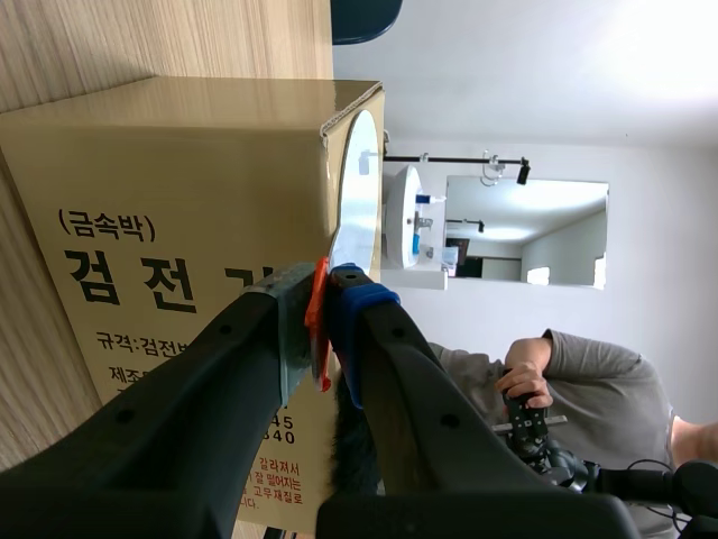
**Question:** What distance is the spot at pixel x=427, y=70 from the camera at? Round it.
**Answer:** 1.7 m

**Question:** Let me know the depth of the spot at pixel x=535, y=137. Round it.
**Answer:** 2.2 m

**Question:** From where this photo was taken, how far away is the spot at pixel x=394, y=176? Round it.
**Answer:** 2.3 m

